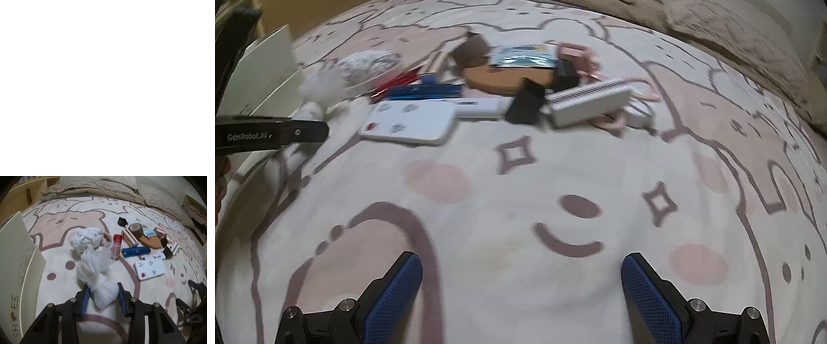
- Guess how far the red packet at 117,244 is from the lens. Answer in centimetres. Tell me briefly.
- Roughly 16.7 centimetres from the viewpoint.
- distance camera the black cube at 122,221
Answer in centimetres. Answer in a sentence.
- I'd say 22.2 centimetres.
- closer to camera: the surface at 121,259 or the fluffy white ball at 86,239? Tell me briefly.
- the fluffy white ball at 86,239
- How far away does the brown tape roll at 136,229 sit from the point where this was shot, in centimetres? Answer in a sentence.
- It's roughly 18.6 centimetres from the lens.
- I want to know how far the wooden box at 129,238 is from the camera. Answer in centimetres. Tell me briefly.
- Approximately 17.6 centimetres.
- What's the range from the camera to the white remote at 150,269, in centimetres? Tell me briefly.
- Roughly 14.3 centimetres.
